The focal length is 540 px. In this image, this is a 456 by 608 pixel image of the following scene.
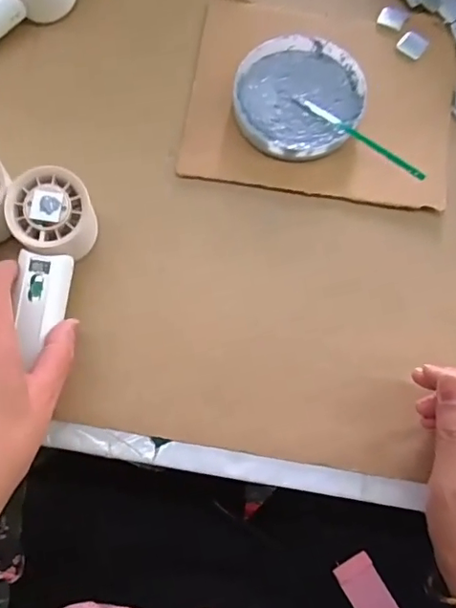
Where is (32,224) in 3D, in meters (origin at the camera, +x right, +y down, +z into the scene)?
(-0.132, -0.054, 0.356)

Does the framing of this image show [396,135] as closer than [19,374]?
No

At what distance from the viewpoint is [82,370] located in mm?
383

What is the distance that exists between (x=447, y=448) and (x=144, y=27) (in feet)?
1.309

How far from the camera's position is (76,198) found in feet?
1.200

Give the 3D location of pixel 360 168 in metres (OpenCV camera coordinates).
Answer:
(0.100, -0.103, 0.437)

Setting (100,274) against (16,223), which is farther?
(100,274)

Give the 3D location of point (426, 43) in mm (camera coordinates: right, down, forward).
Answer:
(160, -212, 476)

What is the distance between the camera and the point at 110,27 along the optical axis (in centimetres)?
46.4

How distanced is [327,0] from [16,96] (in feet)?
0.912

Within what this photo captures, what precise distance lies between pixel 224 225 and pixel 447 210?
0.557 feet

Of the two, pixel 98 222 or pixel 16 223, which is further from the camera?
pixel 98 222

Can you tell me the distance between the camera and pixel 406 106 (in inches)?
18.32

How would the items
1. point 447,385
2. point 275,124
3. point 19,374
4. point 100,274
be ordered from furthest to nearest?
1. point 275,124
2. point 100,274
3. point 447,385
4. point 19,374

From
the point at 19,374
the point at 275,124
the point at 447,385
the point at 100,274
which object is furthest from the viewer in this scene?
the point at 275,124

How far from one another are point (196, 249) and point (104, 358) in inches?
4.24

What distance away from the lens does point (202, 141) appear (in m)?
0.439

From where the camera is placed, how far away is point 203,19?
1.523ft

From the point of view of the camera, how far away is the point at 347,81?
18.10 inches

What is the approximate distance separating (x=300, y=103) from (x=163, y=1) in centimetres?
14.7

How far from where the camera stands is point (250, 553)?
1.494 ft

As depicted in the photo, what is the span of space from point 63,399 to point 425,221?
0.303 meters

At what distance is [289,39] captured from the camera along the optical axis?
1.482 feet
